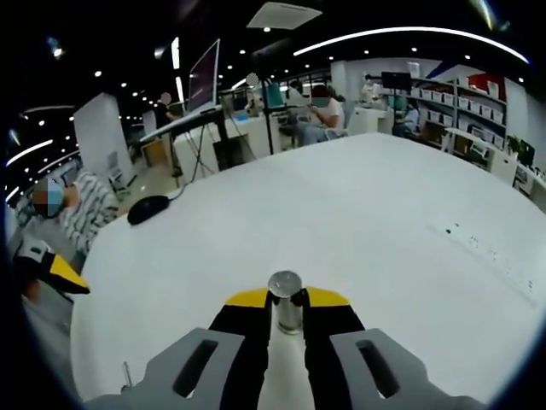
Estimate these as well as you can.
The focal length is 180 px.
Camera-to-point at (337, 91) range? Tell me briefly.
Answer:
Somewhere near 423.5 centimetres.
What is the distance between the camera and the point at (140, 184)? Tell me briefly.
Answer:
304.2 centimetres.
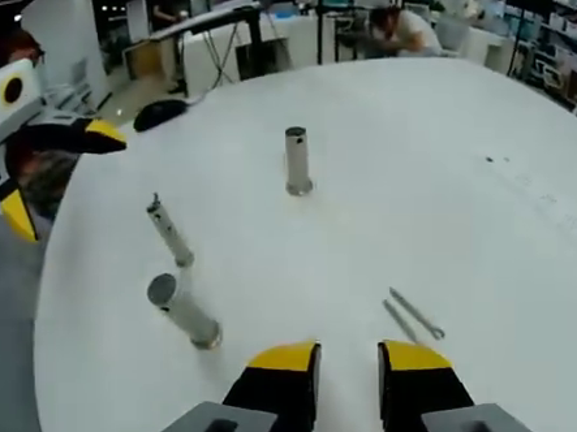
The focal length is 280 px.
Camera-to-point at (177, 30) range? Tell me briefly.
Answer:
Somewhere near 46.8 centimetres.
What is the distance between the camera and the point at (407, 177)? Tell me briefly.
Answer:
27.0 centimetres.
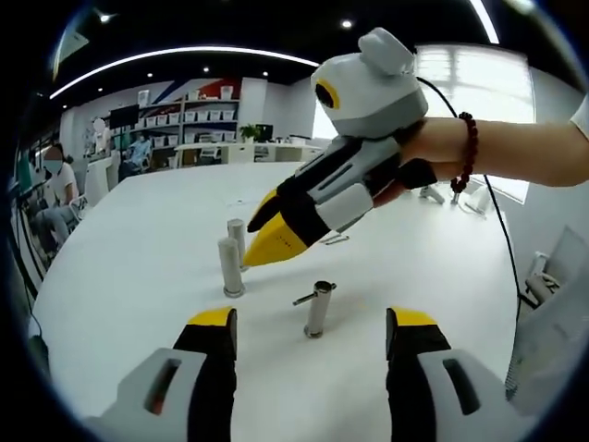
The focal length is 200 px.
Camera-to-point at (382, 295) range? Tell me briefly.
Answer:
Somewhere near 21.1 centimetres.
What is the distance between the camera and the point at (320, 209)? Tell me briefly.
Answer:
12.2 centimetres.
